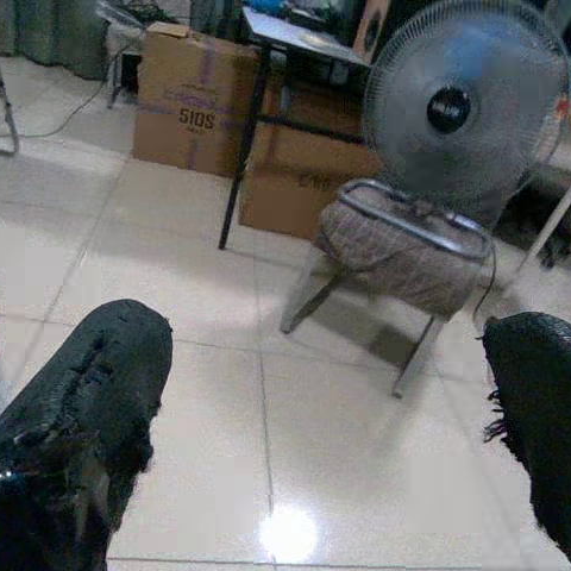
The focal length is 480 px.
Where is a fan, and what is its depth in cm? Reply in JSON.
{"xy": [452, 114], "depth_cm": 102.3}
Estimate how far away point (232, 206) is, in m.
1.536
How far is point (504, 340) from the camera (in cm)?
9.3
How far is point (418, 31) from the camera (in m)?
1.058
